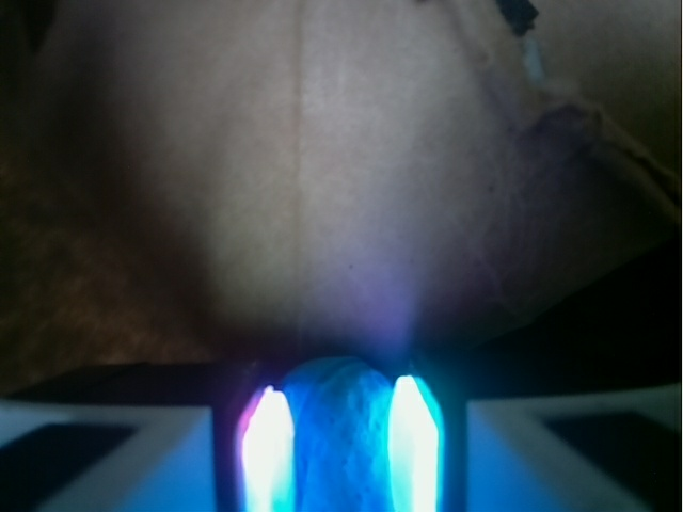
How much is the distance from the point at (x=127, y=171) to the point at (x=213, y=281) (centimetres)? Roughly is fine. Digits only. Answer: 3
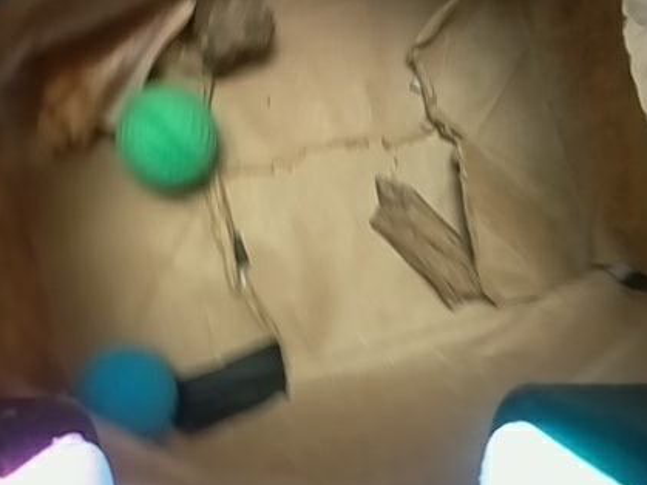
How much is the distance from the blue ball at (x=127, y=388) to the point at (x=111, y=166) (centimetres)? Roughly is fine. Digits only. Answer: 10
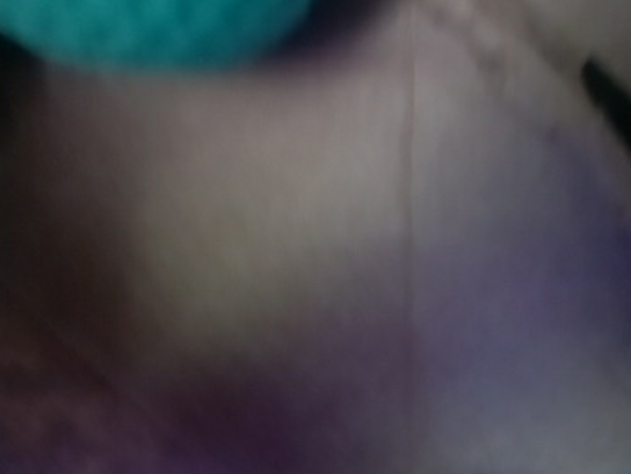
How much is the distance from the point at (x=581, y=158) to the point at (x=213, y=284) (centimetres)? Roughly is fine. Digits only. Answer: 6
